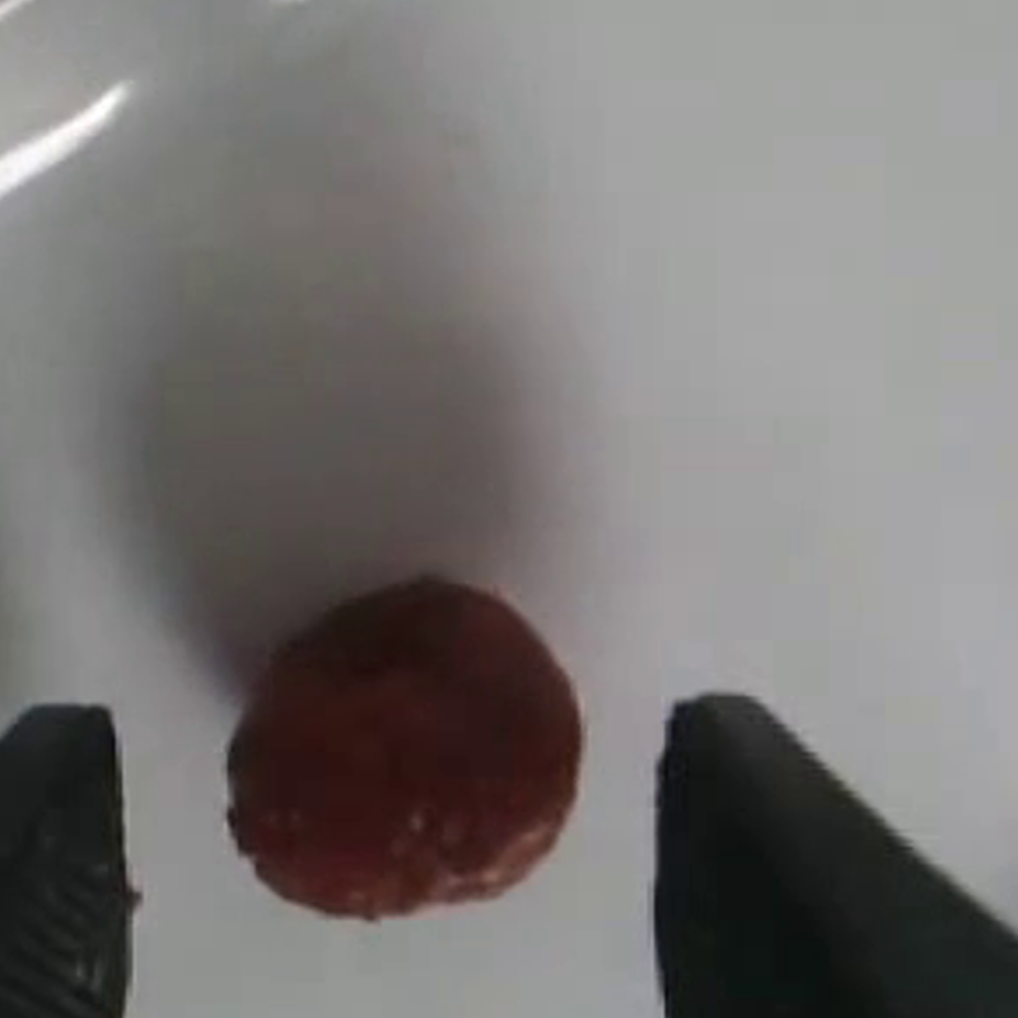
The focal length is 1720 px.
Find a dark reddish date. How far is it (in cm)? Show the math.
Position in the image: (407, 746)
Edges: (232, 781), (579, 714)
Span in pixels = sqrt((579 - 232)**2 + (781 - 714)**2) = 353 px
Physical span ~ 2.5 cm
Distance = focal length * physical span / span in pixels = 1720 * 2.5 / 353 = 12.2 cm
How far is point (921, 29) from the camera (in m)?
0.130
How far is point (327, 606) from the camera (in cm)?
13.4
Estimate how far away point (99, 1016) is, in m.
0.110
